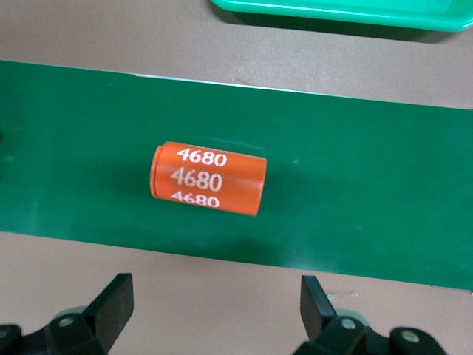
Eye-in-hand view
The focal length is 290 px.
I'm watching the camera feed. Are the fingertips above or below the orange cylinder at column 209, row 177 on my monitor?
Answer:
below
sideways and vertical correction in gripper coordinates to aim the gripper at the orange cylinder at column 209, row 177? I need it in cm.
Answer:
0.8cm left; 5.7cm up
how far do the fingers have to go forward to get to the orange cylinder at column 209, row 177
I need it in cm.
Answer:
3.1cm
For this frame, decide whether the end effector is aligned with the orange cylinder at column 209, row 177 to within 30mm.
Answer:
nope
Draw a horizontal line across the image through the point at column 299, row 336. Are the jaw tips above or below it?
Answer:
above
